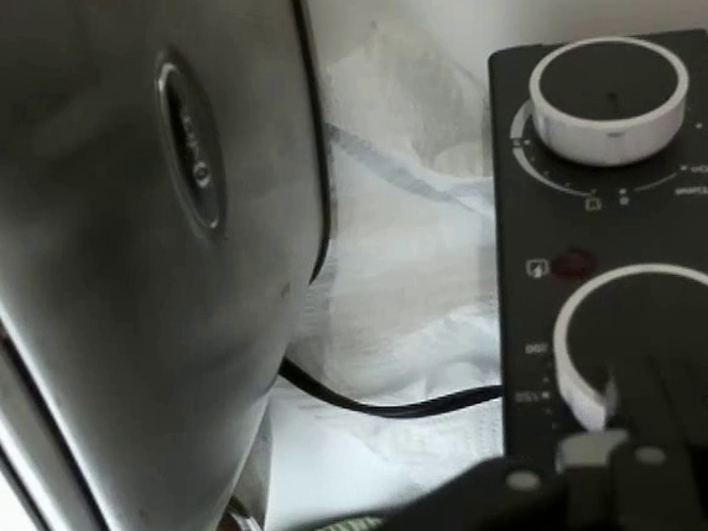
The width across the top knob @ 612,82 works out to 4 centimetres.
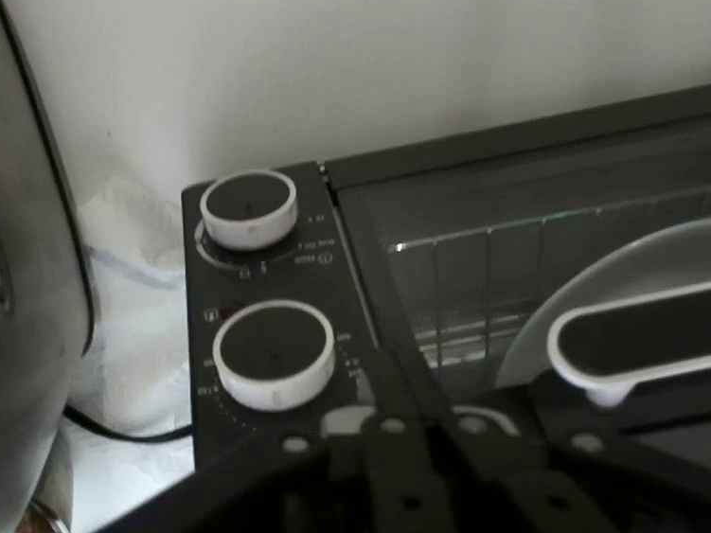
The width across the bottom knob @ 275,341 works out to 4 centimetres.
